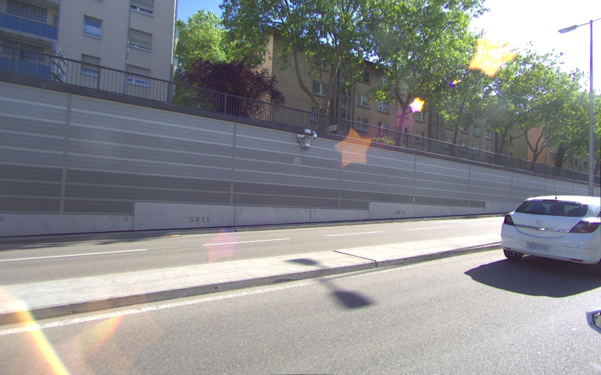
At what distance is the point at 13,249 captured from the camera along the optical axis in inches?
318

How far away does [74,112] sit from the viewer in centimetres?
1094

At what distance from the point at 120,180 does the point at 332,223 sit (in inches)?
378

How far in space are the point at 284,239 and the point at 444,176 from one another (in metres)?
15.8

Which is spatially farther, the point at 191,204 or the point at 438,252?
the point at 191,204

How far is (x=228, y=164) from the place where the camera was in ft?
45.1

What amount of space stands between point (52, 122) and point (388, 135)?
30510 millimetres

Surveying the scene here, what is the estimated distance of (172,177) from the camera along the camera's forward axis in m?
12.6

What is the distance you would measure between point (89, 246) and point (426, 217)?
1768 centimetres

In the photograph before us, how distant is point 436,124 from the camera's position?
42.9m

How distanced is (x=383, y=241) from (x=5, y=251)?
1003cm

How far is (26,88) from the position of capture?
10.3m

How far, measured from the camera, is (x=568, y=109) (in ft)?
123

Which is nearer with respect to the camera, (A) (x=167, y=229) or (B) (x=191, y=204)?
(A) (x=167, y=229)

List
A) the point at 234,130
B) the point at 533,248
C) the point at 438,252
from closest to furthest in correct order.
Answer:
the point at 533,248 → the point at 438,252 → the point at 234,130

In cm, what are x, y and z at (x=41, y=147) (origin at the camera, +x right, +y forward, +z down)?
(-888, 1047, -136)

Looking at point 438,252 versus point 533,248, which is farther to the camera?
point 438,252

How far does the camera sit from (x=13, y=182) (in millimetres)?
10093

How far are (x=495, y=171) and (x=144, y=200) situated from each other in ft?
83.6

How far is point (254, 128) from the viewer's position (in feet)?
47.1

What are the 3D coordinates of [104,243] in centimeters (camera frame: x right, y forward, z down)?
(-593, 921, 154)

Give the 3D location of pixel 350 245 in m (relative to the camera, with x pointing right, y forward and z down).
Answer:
(1.15, 7.38, 1.29)

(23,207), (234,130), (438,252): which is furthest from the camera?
(234,130)
